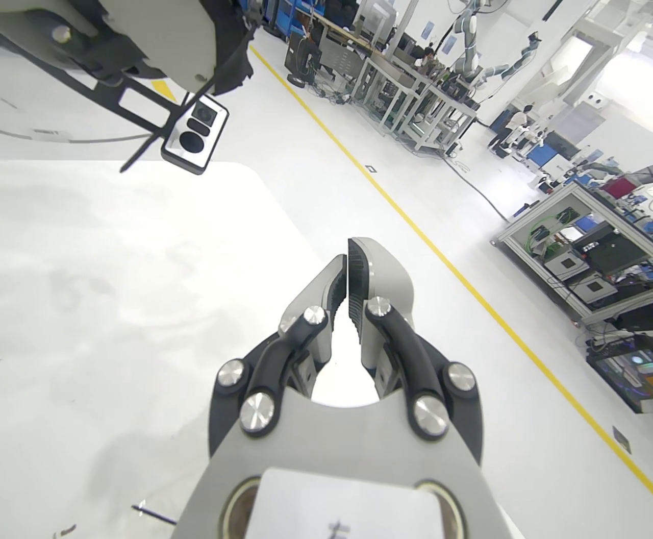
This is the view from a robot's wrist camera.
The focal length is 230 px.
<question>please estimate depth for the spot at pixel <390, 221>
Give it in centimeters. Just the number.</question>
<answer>208</answer>
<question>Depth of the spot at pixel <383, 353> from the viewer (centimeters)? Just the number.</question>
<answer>8</answer>
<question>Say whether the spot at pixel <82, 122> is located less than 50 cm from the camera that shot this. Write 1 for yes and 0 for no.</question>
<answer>0</answer>
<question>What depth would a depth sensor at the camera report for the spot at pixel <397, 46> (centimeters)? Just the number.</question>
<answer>363</answer>
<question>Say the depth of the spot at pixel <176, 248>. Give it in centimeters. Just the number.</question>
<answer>38</answer>
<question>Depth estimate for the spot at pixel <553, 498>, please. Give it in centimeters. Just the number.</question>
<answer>112</answer>
